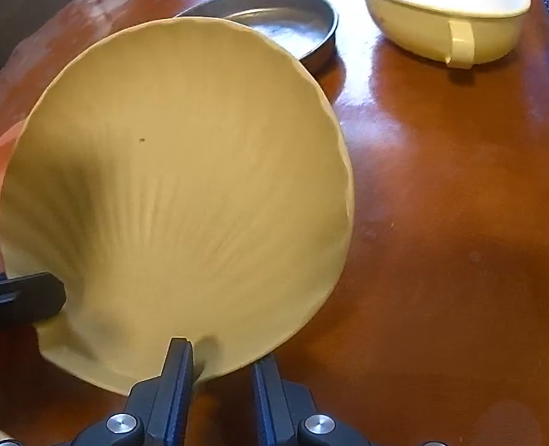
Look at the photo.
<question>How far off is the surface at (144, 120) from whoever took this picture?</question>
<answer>Approx. 14.8 cm.</answer>
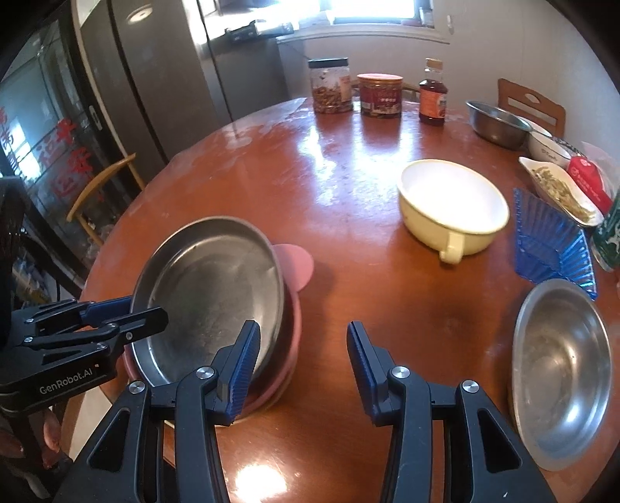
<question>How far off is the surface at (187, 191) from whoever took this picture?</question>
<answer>Approx. 33.9 cm.</answer>
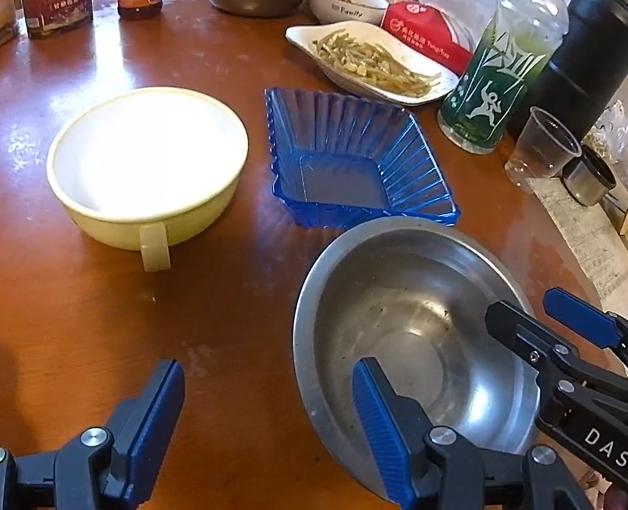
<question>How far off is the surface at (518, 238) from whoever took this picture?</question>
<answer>Approx. 28.6 cm.</answer>
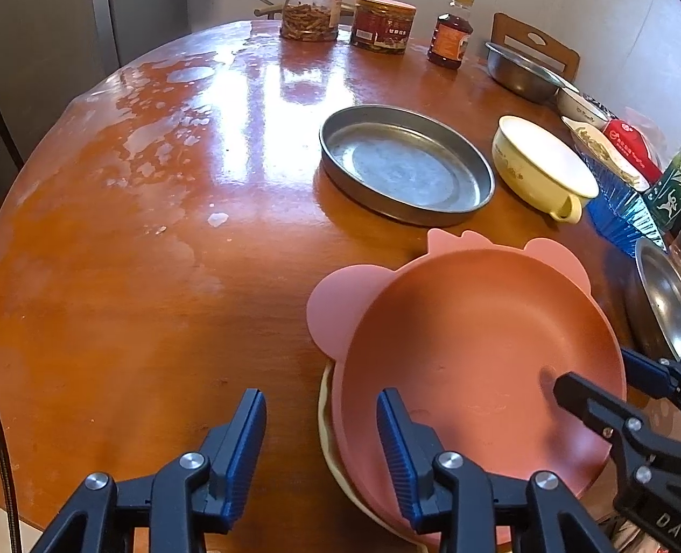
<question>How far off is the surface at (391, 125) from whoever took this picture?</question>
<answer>Approx. 27.8 cm.</answer>
